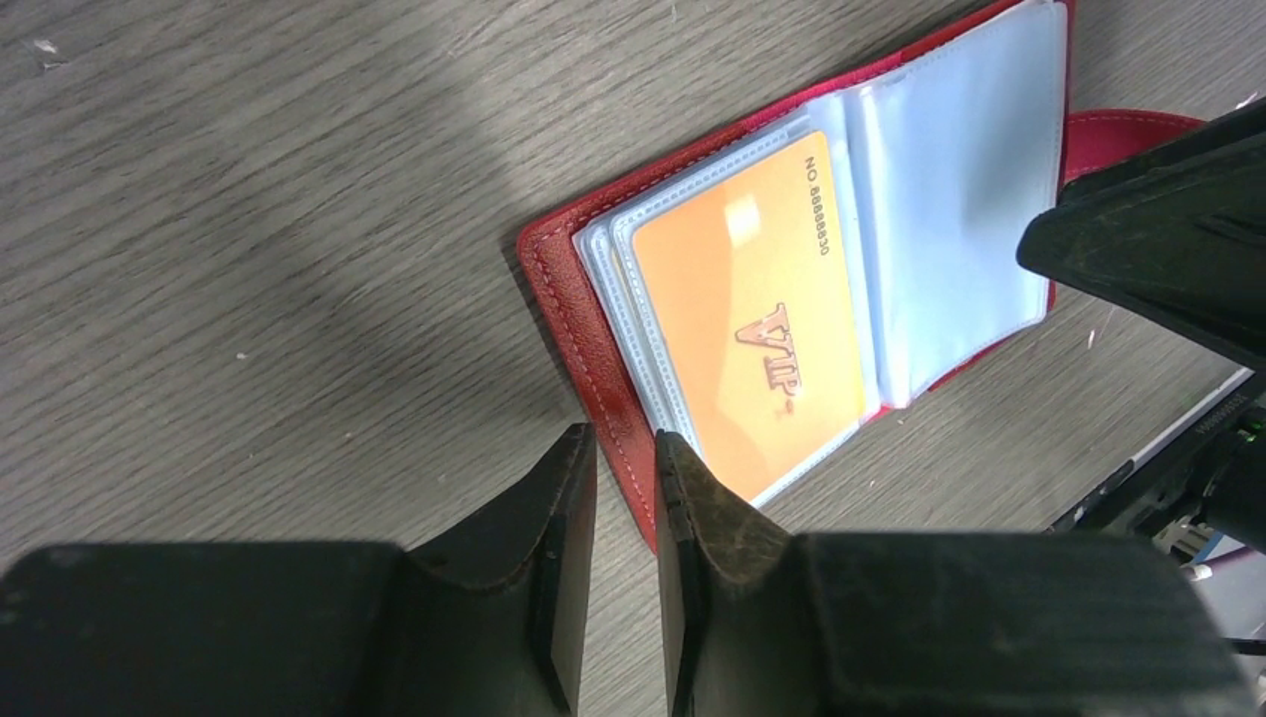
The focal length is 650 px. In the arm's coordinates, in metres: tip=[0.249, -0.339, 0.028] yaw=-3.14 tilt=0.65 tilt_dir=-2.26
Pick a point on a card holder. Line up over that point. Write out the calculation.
Card holder: pixel (575, 321)
Where the gripper would land: (609, 429)
Offset right in the image ≈ -0.008 m
Offset up in the image ≈ 0.028 m
Image right, in the arm's axes = (cos(yaw), sin(yaw)) = (cos(-3.14), sin(-3.14)) = (-1.000, -0.002)
Image up, in the arm's axes = (-sin(yaw), cos(yaw)) = (0.002, -1.000)
Move = offset right × image right + offset up × image up = -0.008 × (-1.000, -0.002) + 0.028 × (0.002, -1.000) = (0.008, -0.028) m
Target = tip + move = (0.249, -0.339) + (0.008, -0.028) = (0.257, -0.367) m
Distance to move = √(0.008² + (-0.028)²) = 0.029 m
Lined up before the move (within 0.02 m)? 0.029 ≥ 0.02, so no
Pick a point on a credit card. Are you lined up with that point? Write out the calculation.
Credit card: pixel (754, 336)
Where the gripper would land: (609, 429)
Offset right in the image ≈ 0.034 m
Offset up in the image ≈ 0.020 m
Image right, in the arm's axes = (cos(yaw), sin(yaw)) = (cos(-3.14), sin(-3.14)) = (-1.000, -0.002)
Image up, in the arm's axes = (-sin(yaw), cos(yaw)) = (0.002, -1.000)
Move = offset right × image right + offset up × image up = 0.034 × (-1.000, -0.002) + 0.020 × (0.002, -1.000) = (-0.034, -0.020) m
Target = tip + move = (0.249, -0.339) + (-0.034, -0.020) = (0.215, -0.359) m
Distance to move = √((-0.034)² + (-0.020)²) = 0.039 m
Lined up (within 0.02 m)? 0.039 ≥ 0.02, so no
